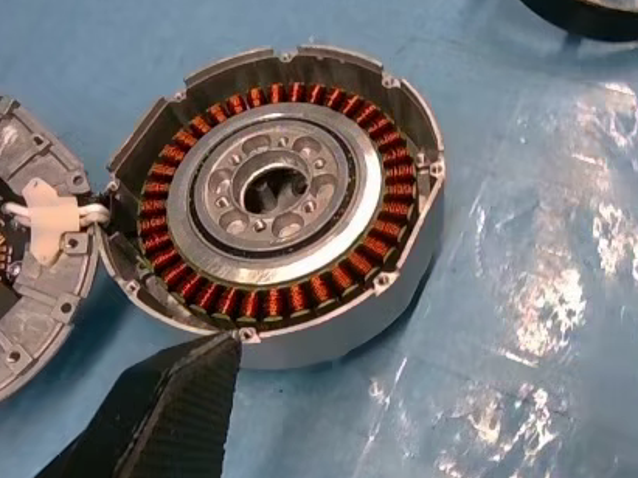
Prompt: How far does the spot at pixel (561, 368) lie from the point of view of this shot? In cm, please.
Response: 15.3 centimetres from the camera.

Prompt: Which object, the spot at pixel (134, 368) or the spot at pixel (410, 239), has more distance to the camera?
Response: It's the spot at pixel (410, 239).

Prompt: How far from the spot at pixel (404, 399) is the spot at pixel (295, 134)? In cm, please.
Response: 8.1 centimetres

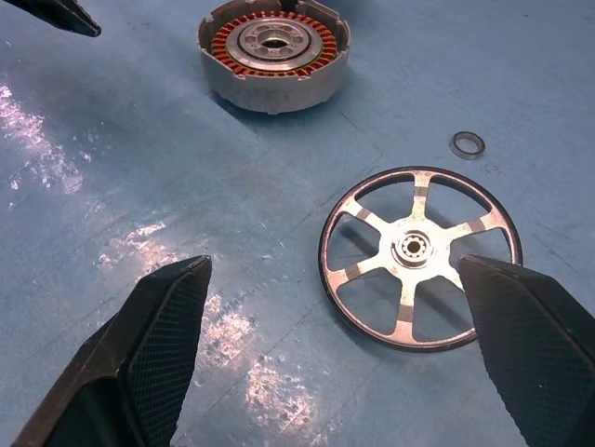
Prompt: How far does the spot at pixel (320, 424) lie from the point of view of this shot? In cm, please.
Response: 15.1 centimetres from the camera.

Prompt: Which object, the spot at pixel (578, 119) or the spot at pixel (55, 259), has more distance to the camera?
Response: It's the spot at pixel (578, 119).

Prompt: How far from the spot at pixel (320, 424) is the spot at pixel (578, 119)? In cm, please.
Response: 26.9 centimetres

